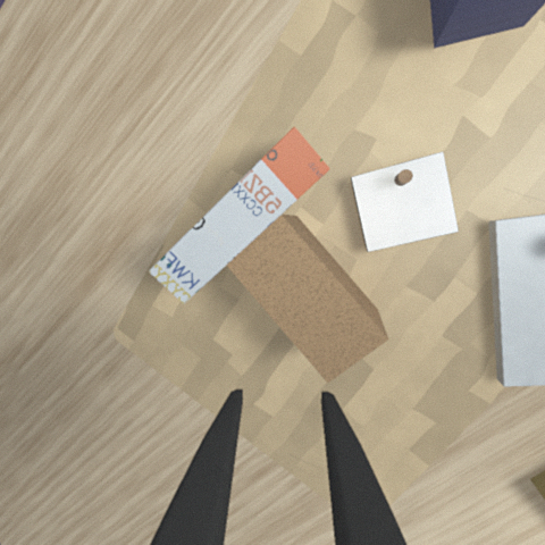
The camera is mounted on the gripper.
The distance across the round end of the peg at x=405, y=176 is 0.4 inches.
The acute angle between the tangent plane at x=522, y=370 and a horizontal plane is 0°.
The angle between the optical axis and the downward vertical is 15°.
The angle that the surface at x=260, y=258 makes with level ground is 0°.
